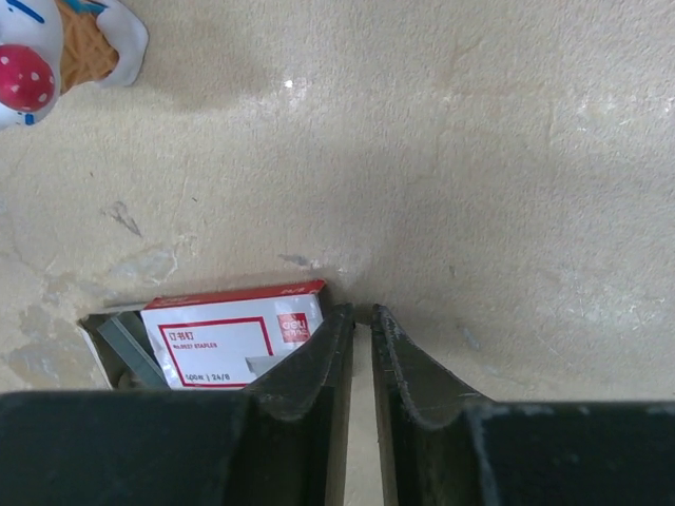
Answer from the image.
[request] Depth-wise, which is further back, the spot at pixel column 137, row 234 or the spot at pixel column 384, row 325?
[reply] the spot at pixel column 137, row 234
[request] From this vantage point, how far off is the spot at pixel column 45, row 376? [mm]
[reply] 211 millimetres
[request] How far away does the spot at pixel column 21, row 138 sit from the point where this was shot? [mm]
[reply] 167 millimetres
[request] Camera-to-spot at pixel column 154, row 381 range? [mm]
[reply] 181 millimetres
